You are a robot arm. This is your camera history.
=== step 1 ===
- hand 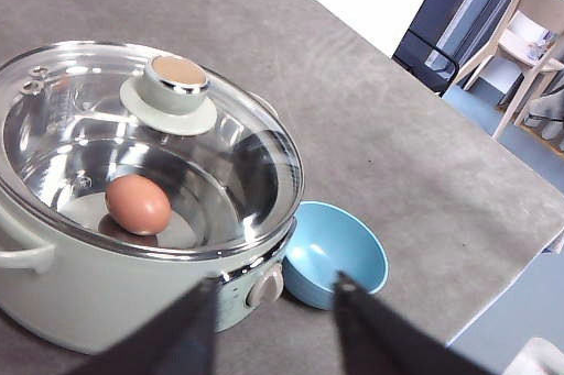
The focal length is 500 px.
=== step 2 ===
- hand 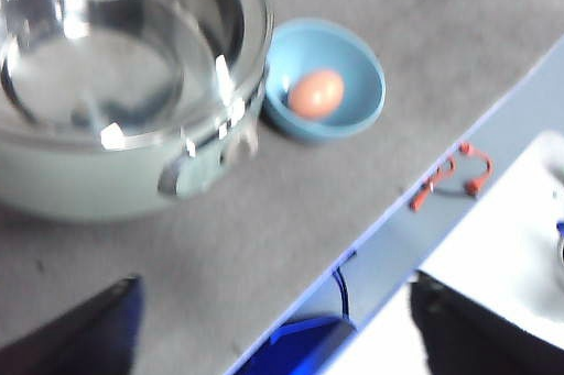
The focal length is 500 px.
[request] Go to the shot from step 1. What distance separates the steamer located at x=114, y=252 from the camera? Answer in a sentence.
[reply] That's 0.286 m.
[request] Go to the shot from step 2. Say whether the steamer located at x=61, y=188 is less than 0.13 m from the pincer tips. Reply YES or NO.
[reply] NO
